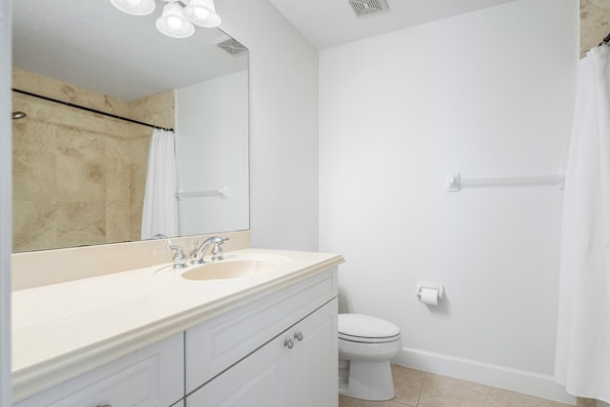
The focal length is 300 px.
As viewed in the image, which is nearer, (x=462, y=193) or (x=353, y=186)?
(x=462, y=193)

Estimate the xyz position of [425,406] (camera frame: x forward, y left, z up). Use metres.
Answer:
(1.63, -0.67, -1.12)

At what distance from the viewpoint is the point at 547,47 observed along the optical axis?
1701 millimetres

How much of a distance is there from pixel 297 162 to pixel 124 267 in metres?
1.29

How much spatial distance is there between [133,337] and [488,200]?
6.41 ft

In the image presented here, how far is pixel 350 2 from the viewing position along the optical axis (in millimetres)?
1818

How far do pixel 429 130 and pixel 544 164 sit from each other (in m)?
0.68

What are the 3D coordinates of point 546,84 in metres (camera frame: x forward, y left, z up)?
(1.70, -1.40, 0.69)

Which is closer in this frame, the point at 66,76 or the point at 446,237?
the point at 66,76

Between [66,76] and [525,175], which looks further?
[525,175]

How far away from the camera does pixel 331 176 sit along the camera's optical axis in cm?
233

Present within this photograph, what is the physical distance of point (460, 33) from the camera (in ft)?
6.26

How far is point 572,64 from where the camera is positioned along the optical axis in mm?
1651

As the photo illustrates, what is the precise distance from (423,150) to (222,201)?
4.44 ft

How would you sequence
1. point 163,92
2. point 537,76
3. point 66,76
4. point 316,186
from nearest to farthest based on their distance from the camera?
point 66,76 < point 163,92 < point 537,76 < point 316,186

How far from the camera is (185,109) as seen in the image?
4.48 ft

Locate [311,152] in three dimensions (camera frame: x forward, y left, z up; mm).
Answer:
(2278, -50, 390)

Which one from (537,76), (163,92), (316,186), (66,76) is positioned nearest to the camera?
(66,76)

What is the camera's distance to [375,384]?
5.54 ft

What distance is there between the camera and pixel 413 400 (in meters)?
1.68

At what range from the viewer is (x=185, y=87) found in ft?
4.50

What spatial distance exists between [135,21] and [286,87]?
3.21 ft

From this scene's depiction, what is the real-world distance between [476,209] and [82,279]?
2.01m
